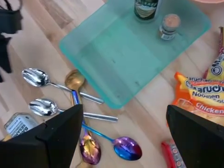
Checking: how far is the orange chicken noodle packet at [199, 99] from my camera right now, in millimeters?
287
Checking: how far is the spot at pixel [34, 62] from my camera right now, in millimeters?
387
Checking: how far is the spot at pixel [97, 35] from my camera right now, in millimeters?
382
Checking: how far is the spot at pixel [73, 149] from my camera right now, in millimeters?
91
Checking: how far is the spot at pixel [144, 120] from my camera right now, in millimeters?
332
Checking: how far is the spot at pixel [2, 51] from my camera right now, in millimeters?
321
